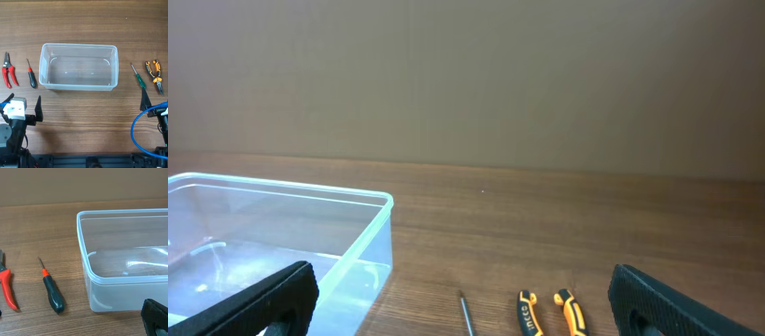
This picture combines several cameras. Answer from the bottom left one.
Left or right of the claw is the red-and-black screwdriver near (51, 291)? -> Left.
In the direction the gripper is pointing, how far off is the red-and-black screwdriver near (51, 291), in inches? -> Roughly 5.3 in.
